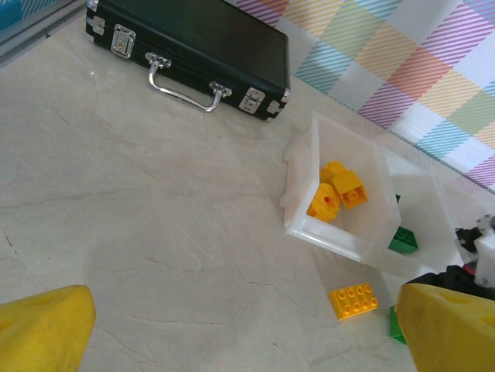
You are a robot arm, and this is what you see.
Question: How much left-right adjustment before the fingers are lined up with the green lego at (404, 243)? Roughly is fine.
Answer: 0.24 metres to the right, more or less.

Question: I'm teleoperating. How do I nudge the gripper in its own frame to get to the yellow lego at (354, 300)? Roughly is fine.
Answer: It's 0.13 metres to the right, 0.21 metres down and 0.20 metres forward in the gripper's frame.

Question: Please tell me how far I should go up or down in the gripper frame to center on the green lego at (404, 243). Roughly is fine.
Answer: The TCP, moving up or down in the gripper frame to center on the green lego at (404, 243), needs to go 0.20 metres down.

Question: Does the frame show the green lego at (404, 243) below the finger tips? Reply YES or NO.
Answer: NO.

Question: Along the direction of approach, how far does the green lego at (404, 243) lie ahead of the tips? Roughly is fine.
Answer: Something like 0.29 metres.

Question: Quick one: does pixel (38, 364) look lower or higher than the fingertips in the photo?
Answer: In the photo, pixel (38, 364) appears lower than the fingertips.

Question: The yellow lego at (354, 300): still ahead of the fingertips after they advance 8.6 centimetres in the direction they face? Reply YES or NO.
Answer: YES.

